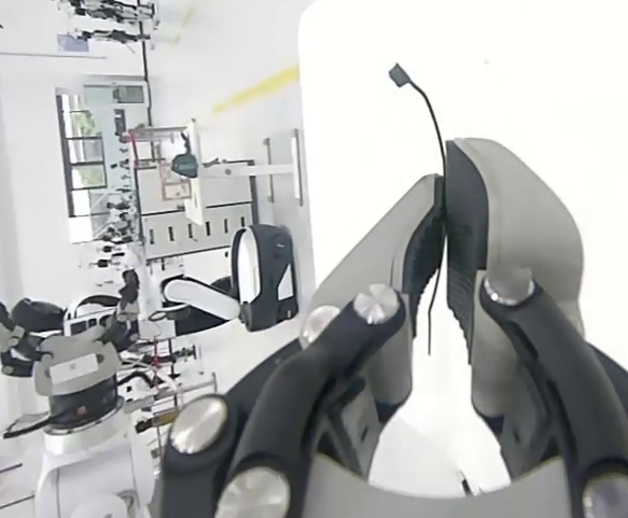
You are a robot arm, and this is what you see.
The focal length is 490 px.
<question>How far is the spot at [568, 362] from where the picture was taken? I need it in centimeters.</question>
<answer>The spot at [568, 362] sits about 7 centimeters away.</answer>
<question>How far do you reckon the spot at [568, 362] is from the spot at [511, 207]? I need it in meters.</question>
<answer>Roughly 0.04 meters.</answer>
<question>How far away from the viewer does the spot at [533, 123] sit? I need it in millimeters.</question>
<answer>330 millimeters.</answer>
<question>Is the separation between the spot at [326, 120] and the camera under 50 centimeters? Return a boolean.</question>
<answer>False</answer>
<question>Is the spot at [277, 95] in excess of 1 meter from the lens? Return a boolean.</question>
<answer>True</answer>
